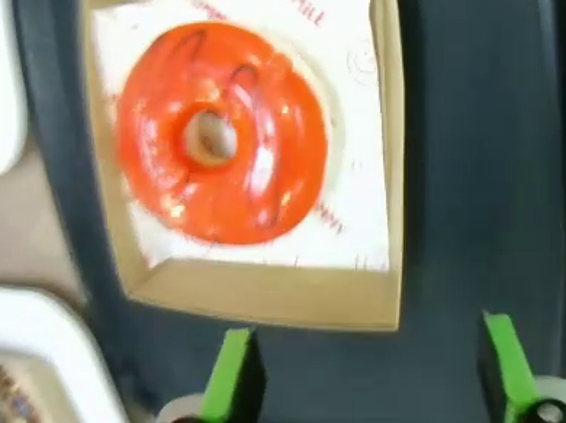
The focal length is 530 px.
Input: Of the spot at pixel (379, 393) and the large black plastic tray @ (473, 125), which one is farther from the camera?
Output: The spot at pixel (379, 393).
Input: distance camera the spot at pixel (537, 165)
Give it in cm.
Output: 19.3 centimetres.
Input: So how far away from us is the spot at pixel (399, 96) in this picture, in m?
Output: 0.194 metres.
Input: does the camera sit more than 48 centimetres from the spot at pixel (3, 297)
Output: No.
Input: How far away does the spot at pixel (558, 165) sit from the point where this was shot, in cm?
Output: 19.0 centimetres.
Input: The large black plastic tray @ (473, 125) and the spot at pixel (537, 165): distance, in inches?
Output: 1.2 inches.
